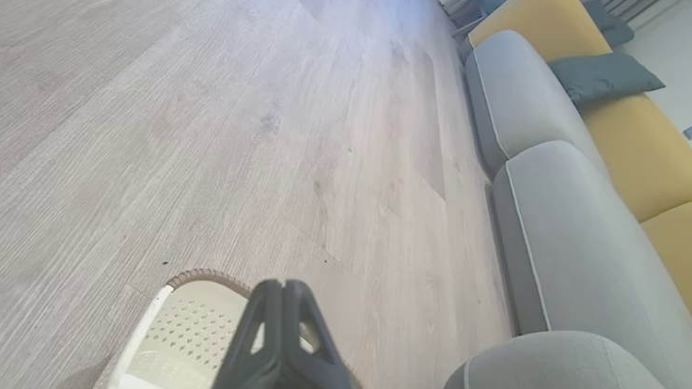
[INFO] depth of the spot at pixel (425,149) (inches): 68
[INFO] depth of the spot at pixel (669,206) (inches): 82
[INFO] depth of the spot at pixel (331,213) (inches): 40
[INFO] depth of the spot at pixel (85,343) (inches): 19
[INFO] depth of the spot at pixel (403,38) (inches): 94
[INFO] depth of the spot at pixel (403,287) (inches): 42
